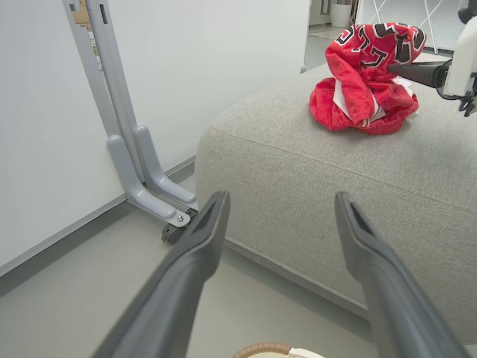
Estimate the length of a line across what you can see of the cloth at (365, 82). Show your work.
Physical size: about 14.3 cm
Edges: (360, 130), (373, 24)
Apparent size = sqrt((373 - 360)^2 + (130 - 24)^2) = 107 px
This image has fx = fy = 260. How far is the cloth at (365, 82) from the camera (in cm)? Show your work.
Depth = focal length * physical size / apparent size = 260 * 14.3 / 107 = 34.7 cm
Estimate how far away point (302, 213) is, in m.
0.396
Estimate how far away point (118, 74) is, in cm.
57.4
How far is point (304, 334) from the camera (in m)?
0.501
